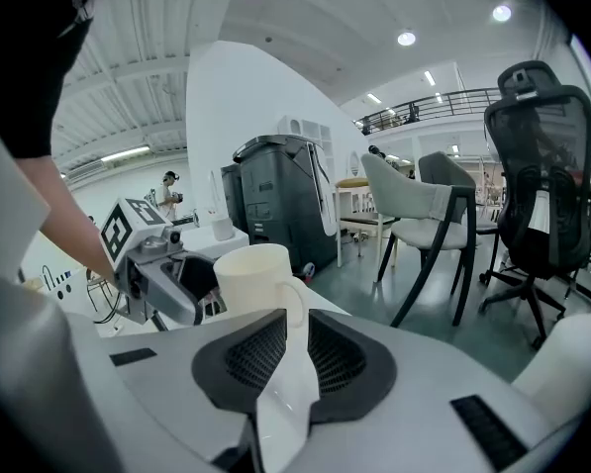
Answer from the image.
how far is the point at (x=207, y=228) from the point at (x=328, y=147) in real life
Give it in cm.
Estimated: 256.2 cm.
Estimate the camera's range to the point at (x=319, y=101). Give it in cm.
It's 254.8 cm away.
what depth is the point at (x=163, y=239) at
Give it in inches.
The point at (x=163, y=239) sits about 6.4 in away.
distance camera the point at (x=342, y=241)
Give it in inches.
The depth is 68.8 in.
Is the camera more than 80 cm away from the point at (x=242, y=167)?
Yep
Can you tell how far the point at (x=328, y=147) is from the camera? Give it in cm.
About 254.3 cm.
